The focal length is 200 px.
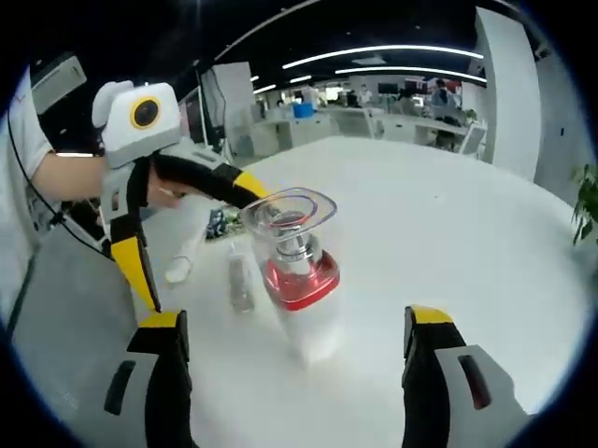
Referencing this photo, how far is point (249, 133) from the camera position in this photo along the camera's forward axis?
12.788ft

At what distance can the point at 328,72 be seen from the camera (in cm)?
428.2

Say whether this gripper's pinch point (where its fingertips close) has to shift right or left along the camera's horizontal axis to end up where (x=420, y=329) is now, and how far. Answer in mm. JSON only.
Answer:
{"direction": "right", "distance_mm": 47}

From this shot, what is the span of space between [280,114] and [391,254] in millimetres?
3610

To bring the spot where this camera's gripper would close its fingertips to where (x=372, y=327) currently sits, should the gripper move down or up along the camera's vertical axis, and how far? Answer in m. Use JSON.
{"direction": "down", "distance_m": 0.057}

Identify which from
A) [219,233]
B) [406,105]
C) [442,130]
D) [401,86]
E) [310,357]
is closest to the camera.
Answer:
[310,357]

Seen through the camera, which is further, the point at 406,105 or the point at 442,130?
the point at 406,105

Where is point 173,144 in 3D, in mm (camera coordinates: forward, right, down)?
(153, -118, -78)

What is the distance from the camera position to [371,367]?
0.147m

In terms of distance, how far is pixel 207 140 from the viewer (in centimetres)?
64.8

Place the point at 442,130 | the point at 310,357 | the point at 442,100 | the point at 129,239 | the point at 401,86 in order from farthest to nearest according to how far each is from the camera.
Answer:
1. the point at 401,86
2. the point at 442,100
3. the point at 442,130
4. the point at 310,357
5. the point at 129,239

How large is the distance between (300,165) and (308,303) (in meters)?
0.641

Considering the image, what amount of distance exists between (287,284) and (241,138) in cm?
461.8

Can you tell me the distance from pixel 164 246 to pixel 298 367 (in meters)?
0.390

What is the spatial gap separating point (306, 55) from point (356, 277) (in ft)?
18.989

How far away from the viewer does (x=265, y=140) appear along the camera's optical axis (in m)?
3.644

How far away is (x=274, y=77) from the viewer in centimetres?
446.4

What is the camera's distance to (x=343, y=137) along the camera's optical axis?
1045 millimetres

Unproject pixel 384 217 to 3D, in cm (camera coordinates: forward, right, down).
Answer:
(35.1, 16.9, -1.5)

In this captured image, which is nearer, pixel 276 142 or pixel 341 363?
pixel 341 363

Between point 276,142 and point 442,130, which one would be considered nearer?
point 442,130

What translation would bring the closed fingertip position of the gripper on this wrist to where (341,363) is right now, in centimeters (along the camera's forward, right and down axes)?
(3.0, 3.4, 8.3)

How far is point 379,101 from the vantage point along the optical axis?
167.22 inches

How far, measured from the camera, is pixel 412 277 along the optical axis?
226mm

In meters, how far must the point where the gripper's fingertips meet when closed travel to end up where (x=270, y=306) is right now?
0.122

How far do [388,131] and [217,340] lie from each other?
2426mm

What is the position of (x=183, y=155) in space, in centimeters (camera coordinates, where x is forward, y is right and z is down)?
(15.2, -10.2, -6.3)
